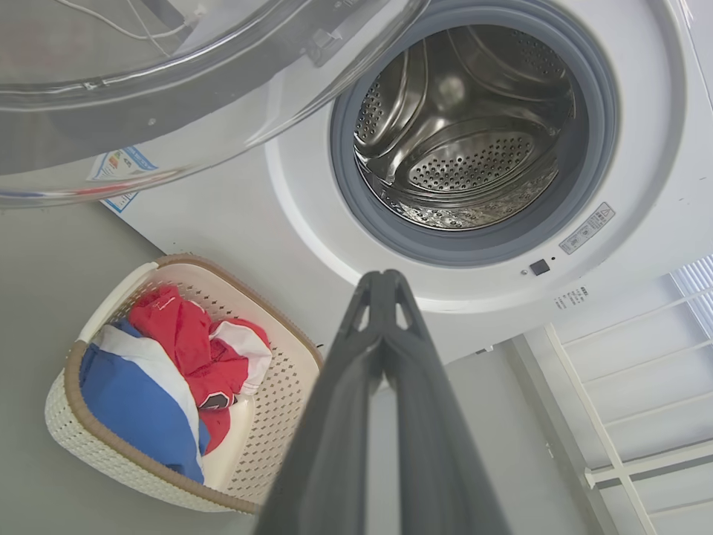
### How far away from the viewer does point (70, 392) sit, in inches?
About 13.0 in from the camera.

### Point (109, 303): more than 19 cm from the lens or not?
Yep

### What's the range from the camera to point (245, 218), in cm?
Somewhere near 53.5 cm.

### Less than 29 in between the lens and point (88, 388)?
Yep

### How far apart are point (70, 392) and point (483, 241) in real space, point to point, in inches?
The distance is about 19.5 in.

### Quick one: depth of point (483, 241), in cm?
Around 53.3 cm.

